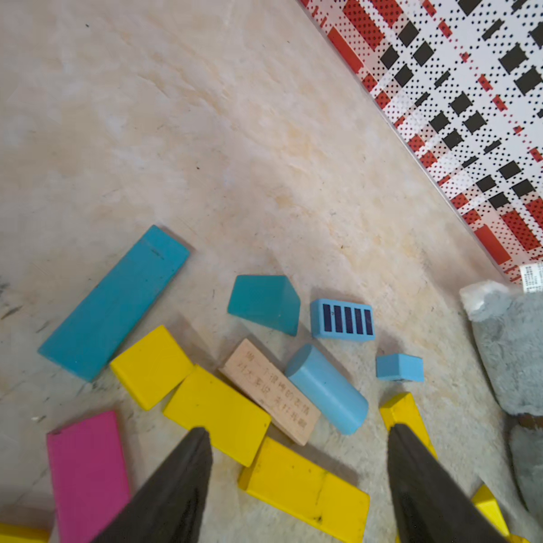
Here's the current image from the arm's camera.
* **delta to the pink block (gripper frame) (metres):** left 0.100; down 0.055; forward 0.025
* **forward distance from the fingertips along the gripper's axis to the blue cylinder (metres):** 0.091
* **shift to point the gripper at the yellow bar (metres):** right 0.003; down 0.116
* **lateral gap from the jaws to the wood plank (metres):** left 0.017
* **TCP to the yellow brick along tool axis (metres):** 0.063
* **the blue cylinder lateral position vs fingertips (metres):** right 0.019
